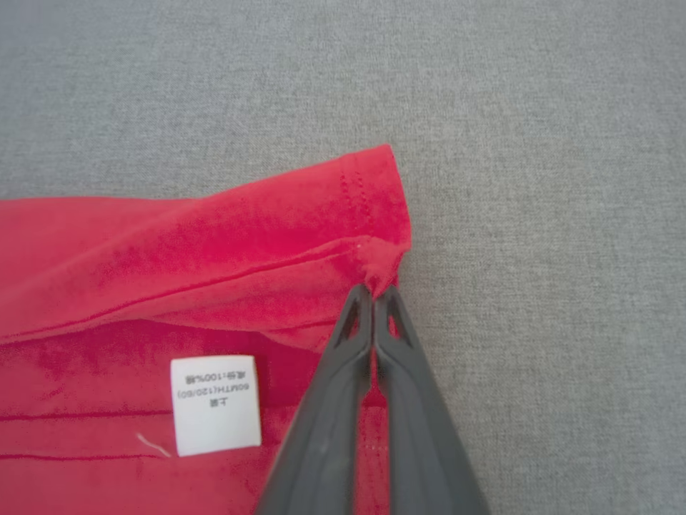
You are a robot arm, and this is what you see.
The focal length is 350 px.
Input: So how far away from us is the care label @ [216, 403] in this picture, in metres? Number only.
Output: 0.117
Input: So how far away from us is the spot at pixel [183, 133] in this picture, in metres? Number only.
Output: 0.169
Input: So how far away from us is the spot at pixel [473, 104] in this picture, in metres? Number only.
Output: 0.156
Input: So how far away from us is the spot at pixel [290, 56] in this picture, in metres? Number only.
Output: 0.180
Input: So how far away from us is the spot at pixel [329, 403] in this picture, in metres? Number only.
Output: 0.064
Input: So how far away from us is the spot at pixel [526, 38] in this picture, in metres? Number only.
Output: 0.169
